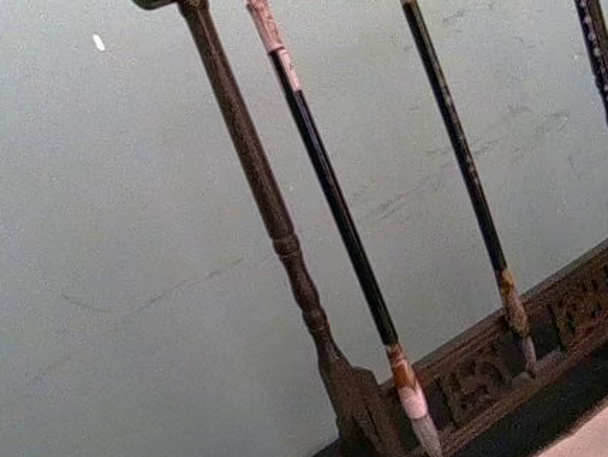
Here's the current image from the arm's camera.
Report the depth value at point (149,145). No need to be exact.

Around 41 centimetres.

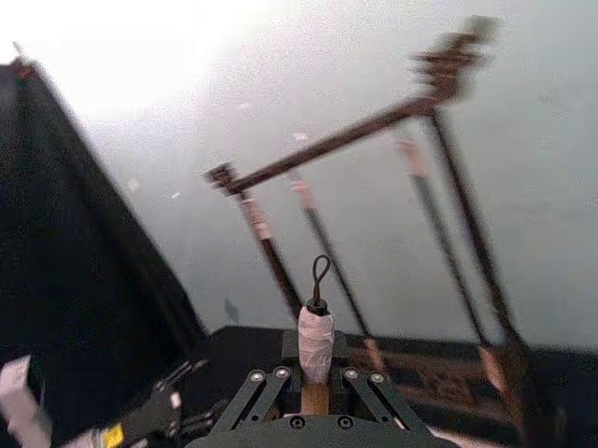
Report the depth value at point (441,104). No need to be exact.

Around 25 centimetres.

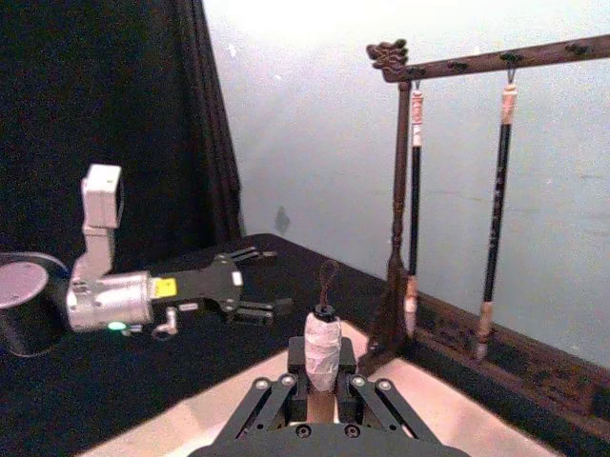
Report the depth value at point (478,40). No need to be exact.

Around 45 centimetres.

